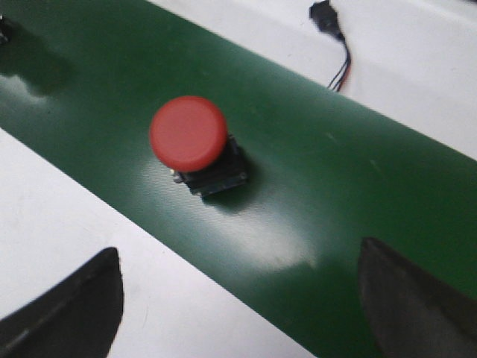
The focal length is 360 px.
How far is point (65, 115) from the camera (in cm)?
25.7
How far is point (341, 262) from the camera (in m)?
0.213
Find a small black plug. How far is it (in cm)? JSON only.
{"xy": [323, 15], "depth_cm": 32.7}
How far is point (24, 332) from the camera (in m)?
0.070
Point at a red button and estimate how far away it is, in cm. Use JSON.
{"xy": [188, 132], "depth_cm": 15.6}
